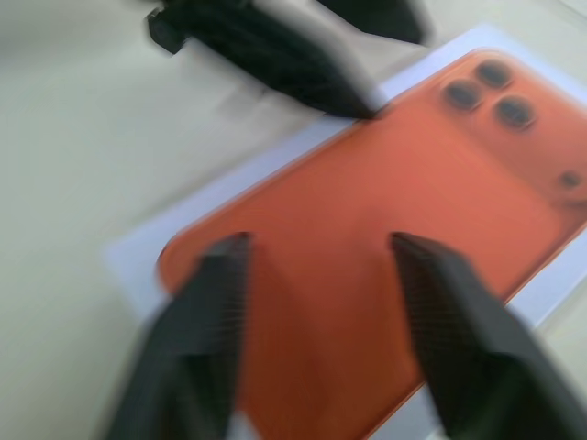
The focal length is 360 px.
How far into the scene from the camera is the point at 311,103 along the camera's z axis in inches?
5.31

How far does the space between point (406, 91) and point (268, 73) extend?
0.069 meters

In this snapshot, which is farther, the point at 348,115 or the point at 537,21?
the point at 537,21

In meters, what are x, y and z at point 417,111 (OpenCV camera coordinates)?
(0.055, -0.046, 0.154)

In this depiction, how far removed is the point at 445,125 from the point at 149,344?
5.50 inches

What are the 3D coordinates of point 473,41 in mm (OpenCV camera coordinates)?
(99, -95, 192)

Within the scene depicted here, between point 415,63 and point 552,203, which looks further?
point 415,63

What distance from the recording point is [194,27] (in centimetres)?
13.0

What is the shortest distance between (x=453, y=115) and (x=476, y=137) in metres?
0.014

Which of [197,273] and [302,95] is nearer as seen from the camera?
[197,273]

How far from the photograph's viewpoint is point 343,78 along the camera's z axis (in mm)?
128

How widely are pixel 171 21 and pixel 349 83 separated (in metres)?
0.069

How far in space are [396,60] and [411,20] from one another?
32mm

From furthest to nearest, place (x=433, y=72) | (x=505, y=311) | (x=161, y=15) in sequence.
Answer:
1. (x=433, y=72)
2. (x=161, y=15)
3. (x=505, y=311)

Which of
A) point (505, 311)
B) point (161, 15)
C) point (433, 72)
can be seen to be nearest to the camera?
point (505, 311)

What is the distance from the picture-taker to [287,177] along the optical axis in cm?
13.5

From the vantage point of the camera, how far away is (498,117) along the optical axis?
15.4 centimetres

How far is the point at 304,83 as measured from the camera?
12.9cm

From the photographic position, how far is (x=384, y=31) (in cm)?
15.5

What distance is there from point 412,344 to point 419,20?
13.4 cm

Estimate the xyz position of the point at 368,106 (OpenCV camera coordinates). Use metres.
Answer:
(0.031, -0.043, 0.139)

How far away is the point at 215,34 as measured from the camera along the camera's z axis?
0.424 ft

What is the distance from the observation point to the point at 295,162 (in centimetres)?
14.0
